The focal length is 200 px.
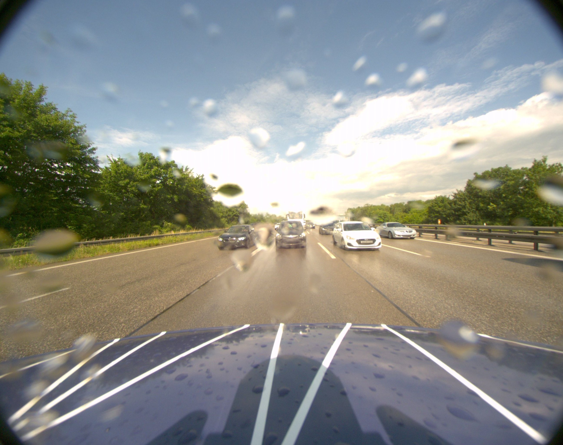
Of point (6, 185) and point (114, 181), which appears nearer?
point (6, 185)

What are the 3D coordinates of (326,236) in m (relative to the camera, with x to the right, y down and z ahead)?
(4.38, 1.22, 19.78)

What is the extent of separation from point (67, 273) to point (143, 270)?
8.81 feet

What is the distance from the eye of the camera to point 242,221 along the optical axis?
5803cm

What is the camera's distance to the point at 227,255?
33.5 feet

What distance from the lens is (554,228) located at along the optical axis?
537 centimetres

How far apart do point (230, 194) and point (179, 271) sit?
4588cm

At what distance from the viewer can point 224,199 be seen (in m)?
51.0

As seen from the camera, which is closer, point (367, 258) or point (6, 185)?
point (367, 258)

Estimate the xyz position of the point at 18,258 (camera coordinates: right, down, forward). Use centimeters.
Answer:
(-1129, 145, 846)

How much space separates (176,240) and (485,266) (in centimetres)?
2009

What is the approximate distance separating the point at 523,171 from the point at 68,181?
57056 millimetres

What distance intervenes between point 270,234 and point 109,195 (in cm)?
1617

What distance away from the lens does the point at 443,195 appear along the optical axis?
49555 mm

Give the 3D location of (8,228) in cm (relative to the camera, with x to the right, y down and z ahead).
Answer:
(-1505, 20, 1087)

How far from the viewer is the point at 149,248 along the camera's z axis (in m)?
14.6

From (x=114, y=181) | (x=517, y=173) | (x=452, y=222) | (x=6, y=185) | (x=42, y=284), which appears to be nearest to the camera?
(x=42, y=284)

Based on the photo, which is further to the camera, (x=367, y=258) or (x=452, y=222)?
(x=452, y=222)

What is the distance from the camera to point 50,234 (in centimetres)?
1160

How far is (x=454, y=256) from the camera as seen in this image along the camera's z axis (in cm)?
815

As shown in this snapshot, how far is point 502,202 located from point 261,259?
46.7m

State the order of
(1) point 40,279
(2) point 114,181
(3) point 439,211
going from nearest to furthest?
(1) point 40,279 < (2) point 114,181 < (3) point 439,211

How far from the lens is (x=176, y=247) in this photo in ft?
48.4
